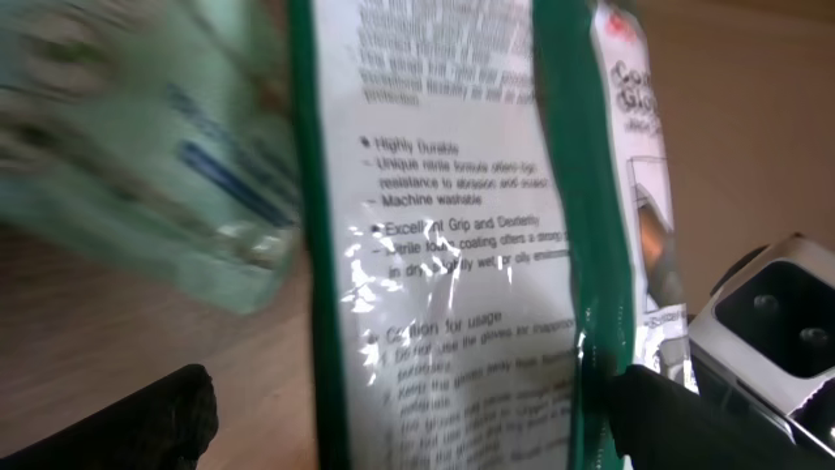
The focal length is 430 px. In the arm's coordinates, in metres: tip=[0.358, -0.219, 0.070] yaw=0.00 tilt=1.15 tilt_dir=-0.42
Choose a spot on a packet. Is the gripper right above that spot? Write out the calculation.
Packet: at (149, 170)
Going straight down, the gripper lands at: (144, 252)
Error right in the image ~ 0.013 m
Error up in the image ~ 0.021 m
Image right, in the arm's axes = (cos(yaw), sin(yaw)) = (cos(0.00), sin(0.00)) = (1.000, 0.000)
Image up, in the arm's axes = (-sin(yaw), cos(yaw)) = (0.000, 1.000)
Move = error right * image right + error up * image up = 0.013 * (1.000, 0.000) + 0.021 * (0.000, 1.000) = (0.013, 0.021) m
New position = tip + move = (0.358, -0.219) + (0.013, 0.021) = (0.371, -0.198) m
Distance to move = sqrt(0.013**2 + 0.021**2) = 0.025 m
Lined up (within 0.02 m)? 0.025 >= 0.02, so no
